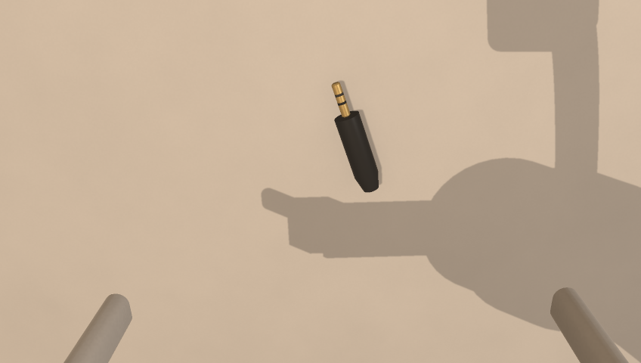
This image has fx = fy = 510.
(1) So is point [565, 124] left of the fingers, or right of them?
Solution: Right
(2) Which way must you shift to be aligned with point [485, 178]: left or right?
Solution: Right
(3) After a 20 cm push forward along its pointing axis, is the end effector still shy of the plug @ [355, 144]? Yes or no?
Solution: No
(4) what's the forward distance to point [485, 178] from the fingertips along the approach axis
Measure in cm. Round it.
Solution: ~10 cm
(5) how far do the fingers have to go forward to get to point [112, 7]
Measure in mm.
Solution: ~91 mm
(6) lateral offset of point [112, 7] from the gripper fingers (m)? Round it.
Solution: 0.08 m left
